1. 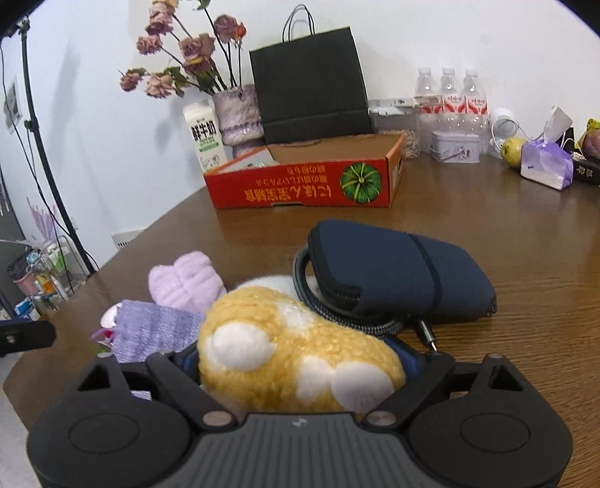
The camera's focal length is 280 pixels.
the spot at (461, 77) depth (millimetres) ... 479
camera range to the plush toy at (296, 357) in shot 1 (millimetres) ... 89
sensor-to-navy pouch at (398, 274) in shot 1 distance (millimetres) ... 155
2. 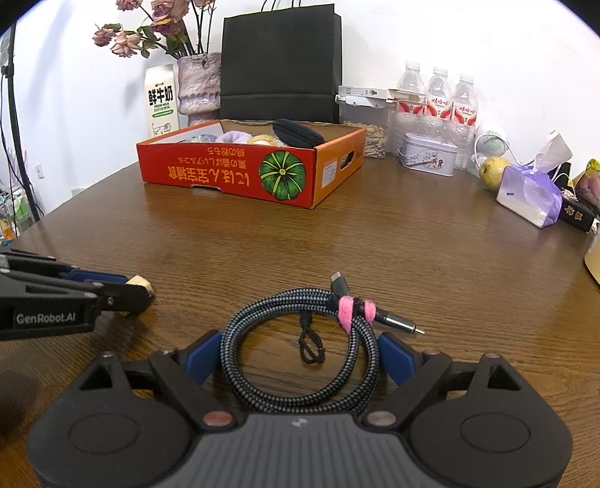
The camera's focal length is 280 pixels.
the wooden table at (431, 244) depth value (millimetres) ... 257
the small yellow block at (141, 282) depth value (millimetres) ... 182
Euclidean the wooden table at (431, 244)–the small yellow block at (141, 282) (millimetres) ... 262
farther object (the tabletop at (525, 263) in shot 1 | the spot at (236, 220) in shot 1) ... spot at (236, 220) in shot 1
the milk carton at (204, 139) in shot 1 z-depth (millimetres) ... 607
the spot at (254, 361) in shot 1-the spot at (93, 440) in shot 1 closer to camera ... spot at (93, 440) in shot 1
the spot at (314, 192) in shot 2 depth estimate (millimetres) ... 295
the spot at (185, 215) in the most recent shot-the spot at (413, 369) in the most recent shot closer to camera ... spot at (413, 369) in the most recent shot
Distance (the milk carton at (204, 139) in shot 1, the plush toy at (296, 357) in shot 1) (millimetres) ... 669
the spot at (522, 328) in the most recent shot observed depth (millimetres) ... 165
